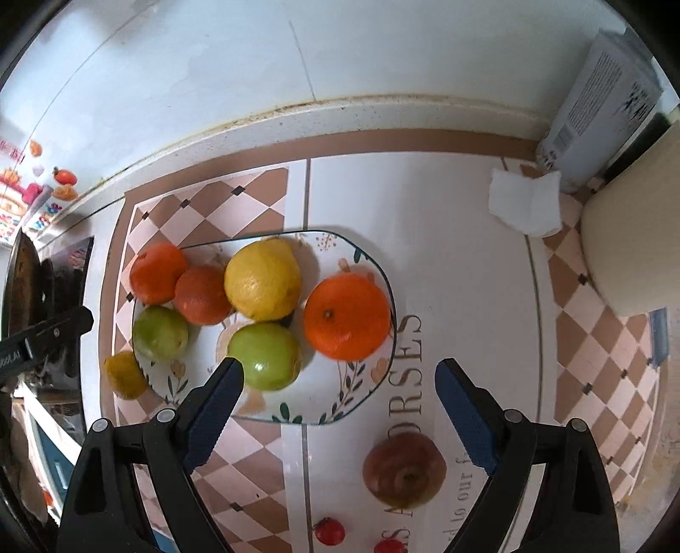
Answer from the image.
Query: Let's figure out how wide the lemon at pixel <262, 279> is. Answer in meters. Number only.
Result: 0.060
Query: the depth at the lemon at pixel <262, 279>? Answer in meters. Number only.
Result: 0.179
Query: Estimate how far the leaf-patterned plate at pixel <361, 395> lies from the small yellow fruit at pixel <124, 374> in the physical scene. Answer in meters. Number only.
Result: 0.247
